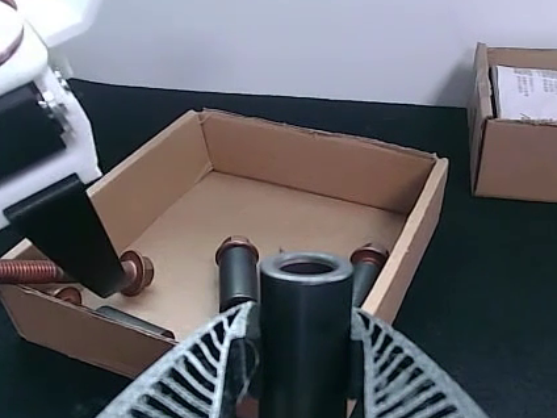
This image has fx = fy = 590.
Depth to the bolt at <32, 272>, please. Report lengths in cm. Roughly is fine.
about 24 cm

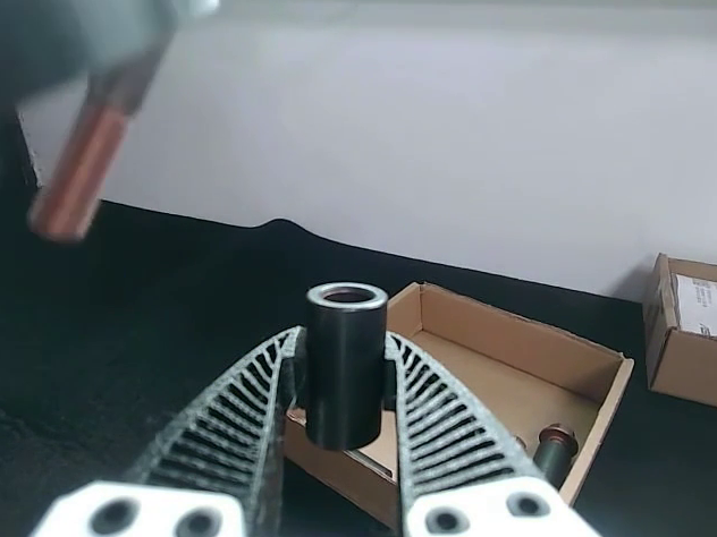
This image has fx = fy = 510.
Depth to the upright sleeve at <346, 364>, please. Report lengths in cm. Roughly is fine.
about 12 cm

